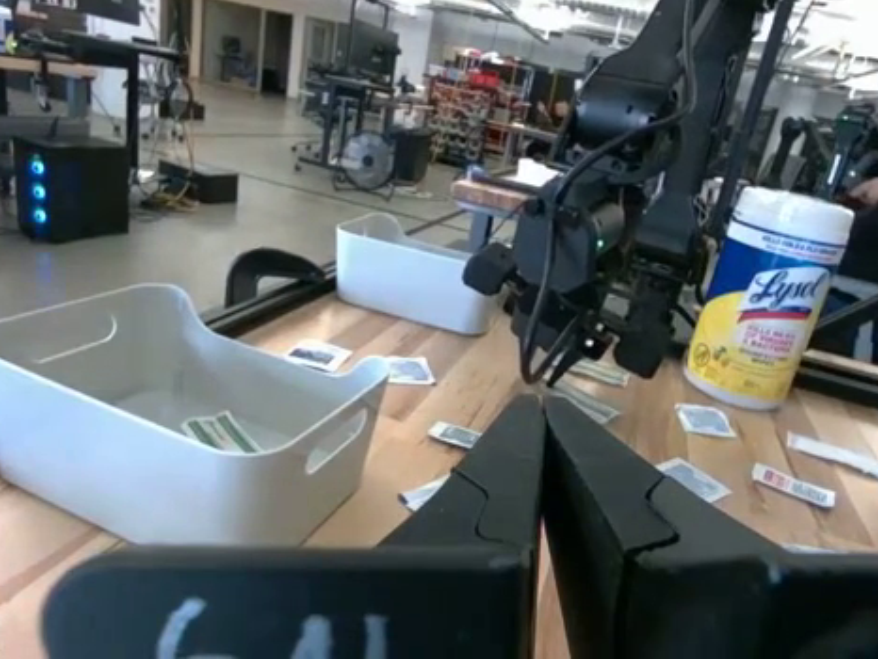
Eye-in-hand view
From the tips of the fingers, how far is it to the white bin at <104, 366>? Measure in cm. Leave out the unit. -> 39
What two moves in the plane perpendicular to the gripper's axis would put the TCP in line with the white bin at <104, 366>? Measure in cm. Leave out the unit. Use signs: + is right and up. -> [-26, -10]
